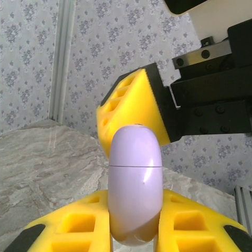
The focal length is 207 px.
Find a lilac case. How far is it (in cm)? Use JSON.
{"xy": [135, 183], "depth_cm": 6.9}
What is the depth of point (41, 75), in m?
0.74
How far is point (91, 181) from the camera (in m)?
0.53
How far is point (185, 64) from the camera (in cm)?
14.4
